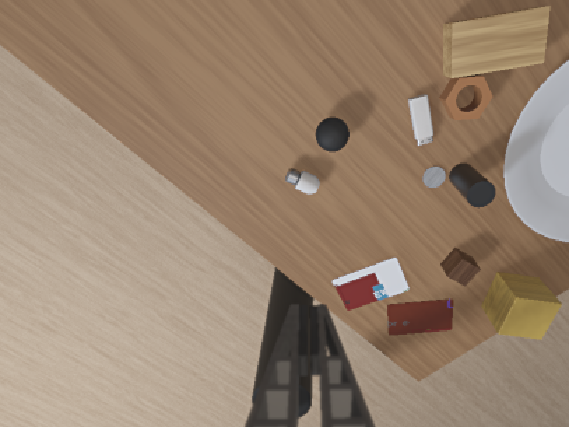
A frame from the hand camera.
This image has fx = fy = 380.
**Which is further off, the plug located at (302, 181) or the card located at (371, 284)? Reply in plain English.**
Given the plug located at (302, 181) and the card located at (371, 284), the farther one from the lens is the card.

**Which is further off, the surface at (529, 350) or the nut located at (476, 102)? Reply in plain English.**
Given the surface at (529, 350) and the nut located at (476, 102), the farther one from the lens is the surface at (529, 350).

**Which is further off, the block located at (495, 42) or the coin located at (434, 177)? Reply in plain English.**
Given the block located at (495, 42) and the coin located at (434, 177), the farther one from the lens is the coin.

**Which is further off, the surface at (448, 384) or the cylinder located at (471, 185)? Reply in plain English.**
Given the surface at (448, 384) and the cylinder located at (471, 185), the farther one from the lens is the surface at (448, 384).

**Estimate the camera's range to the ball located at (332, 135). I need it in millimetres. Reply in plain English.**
The ball located at (332, 135) sits 368 millimetres from the camera.

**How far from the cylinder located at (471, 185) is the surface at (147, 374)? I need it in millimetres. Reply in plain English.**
The cylinder located at (471, 185) lies at a distance from the surface at (147, 374) of about 1458 millimetres.

